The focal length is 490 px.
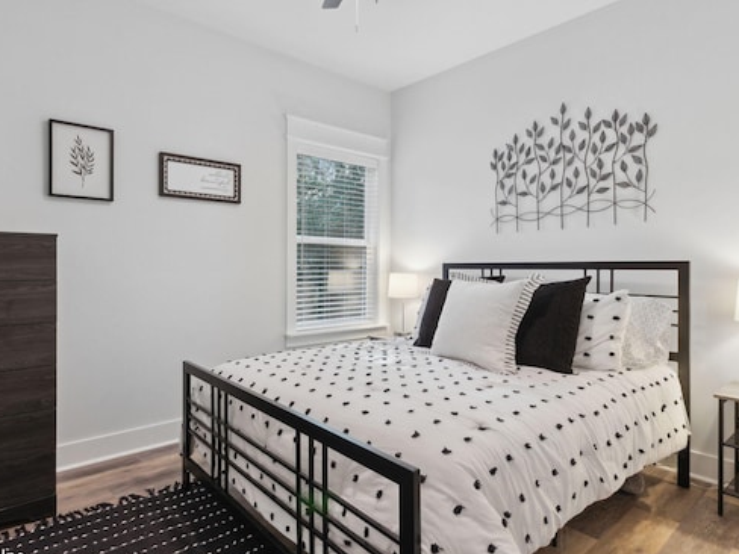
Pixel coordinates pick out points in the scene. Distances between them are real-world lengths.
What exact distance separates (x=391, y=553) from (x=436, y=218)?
9.60 ft

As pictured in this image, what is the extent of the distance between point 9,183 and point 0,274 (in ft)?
2.39

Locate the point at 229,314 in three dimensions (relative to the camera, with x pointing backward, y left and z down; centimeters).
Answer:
(-323, 94, 25)

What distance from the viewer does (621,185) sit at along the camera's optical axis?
9.51 feet

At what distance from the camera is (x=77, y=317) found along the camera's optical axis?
258cm

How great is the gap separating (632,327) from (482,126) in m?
1.79

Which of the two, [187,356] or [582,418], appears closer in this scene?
[582,418]

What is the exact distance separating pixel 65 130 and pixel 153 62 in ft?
2.26

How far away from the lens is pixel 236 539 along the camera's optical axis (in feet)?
6.28

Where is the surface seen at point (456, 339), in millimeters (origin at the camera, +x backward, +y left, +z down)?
(-2419, -420, 304)

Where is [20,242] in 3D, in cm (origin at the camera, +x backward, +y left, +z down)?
(-193, 144, -14)

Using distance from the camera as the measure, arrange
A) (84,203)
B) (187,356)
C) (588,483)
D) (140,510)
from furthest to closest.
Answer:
(187,356), (84,203), (140,510), (588,483)

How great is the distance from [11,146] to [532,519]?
280 cm

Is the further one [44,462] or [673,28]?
[673,28]

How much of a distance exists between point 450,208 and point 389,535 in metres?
2.88

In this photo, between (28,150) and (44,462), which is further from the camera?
(28,150)

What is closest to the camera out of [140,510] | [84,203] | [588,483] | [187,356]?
[588,483]

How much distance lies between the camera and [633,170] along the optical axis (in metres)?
2.86

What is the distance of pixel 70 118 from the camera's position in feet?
8.29

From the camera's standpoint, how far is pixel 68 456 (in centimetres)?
257

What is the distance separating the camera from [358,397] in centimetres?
176

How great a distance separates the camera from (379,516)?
1.31 meters

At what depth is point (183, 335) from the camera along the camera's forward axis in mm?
3030
